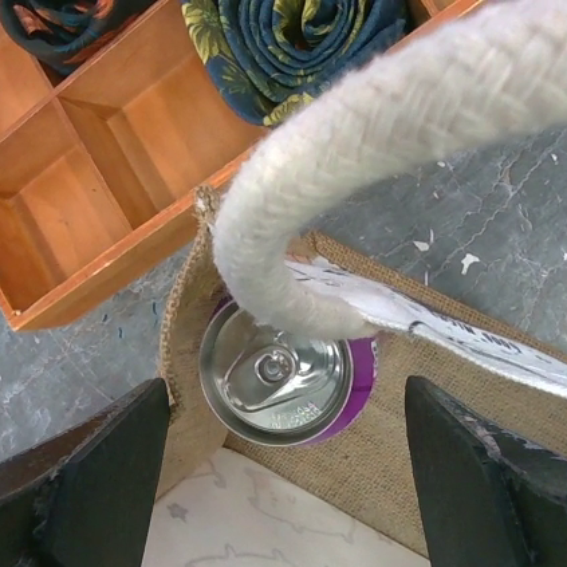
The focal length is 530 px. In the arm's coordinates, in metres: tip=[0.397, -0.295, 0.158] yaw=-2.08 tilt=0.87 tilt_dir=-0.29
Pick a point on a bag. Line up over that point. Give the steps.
Bag: at (318, 480)
Spot straight below the gripper: (303, 375)
Gap right in the image ≈ -0.017 m (measured in the arm's xy plane; from this camera angle, the point appears right of the landing spot)
Gap up in the image ≈ -0.076 m
Image right, in the arm's axes = (cos(yaw), sin(yaw)) = (cos(-2.08), sin(-2.08)) = (-0.487, -0.873)
Image up, in the arm's axes = (-sin(yaw), cos(yaw)) = (0.873, -0.487)
Move = gap right · image right + gap up · image up = -0.017 · (-0.487, -0.873) + (-0.076) · (0.873, -0.487) = (-0.058, 0.052) m
Target = tip + move = (0.397, -0.295) + (-0.058, 0.052) = (0.339, -0.243) m
Distance to move = √((-0.058)² + 0.052²) = 0.078 m
Lined up already (within 0.02 m)? 0.078 ≥ 0.02, so no
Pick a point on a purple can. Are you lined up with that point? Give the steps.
Purple can: at (278, 381)
Spot straight below the gripper: (303, 375)
Gap right in the image ≈ -0.008 m
Gap up in the image ≈ -0.002 m
Image right, in the arm's axes = (cos(yaw), sin(yaw)) = (cos(-2.08), sin(-2.08)) = (-0.487, -0.873)
Image up, in the arm's axes = (-sin(yaw), cos(yaw)) = (0.873, -0.487)
Move = gap right · image right + gap up · image up = -0.008 · (-0.487, -0.873) + (-0.002) · (0.873, -0.487) = (0.002, 0.008) m
Target = tip + move = (0.397, -0.295) + (0.002, 0.008) = (0.399, -0.287) m
Distance to move = √(0.002² + 0.008²) = 0.008 m
Lined up (within 0.02 m)? 0.008 < 0.02, so yes
